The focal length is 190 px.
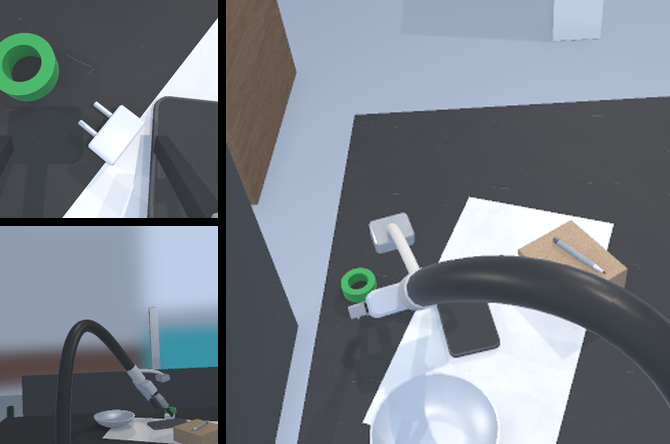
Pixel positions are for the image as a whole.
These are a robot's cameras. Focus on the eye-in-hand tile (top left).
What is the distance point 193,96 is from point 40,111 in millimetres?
129

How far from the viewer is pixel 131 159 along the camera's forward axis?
6.03 inches

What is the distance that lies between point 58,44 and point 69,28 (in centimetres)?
1.8

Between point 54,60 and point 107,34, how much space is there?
5.9 centimetres

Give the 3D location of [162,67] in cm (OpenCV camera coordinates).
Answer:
(4.5, -3.5, 17.3)

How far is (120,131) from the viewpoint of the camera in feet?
0.457

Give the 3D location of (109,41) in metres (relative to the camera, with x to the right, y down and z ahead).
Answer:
(0.000, -0.062, 0.174)

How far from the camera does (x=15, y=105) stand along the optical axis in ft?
0.506

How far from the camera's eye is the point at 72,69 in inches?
6.51

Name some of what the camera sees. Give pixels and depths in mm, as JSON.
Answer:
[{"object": "phone", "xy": [208, 152], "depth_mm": 152}, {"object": "plug", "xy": [114, 133], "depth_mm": 139}]

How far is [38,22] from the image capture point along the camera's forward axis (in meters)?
0.172

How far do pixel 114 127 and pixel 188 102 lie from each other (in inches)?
2.48

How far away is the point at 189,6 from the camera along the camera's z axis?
0.188 m

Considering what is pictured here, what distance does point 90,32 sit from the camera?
0.174 metres

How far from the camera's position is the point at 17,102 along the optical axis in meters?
0.155
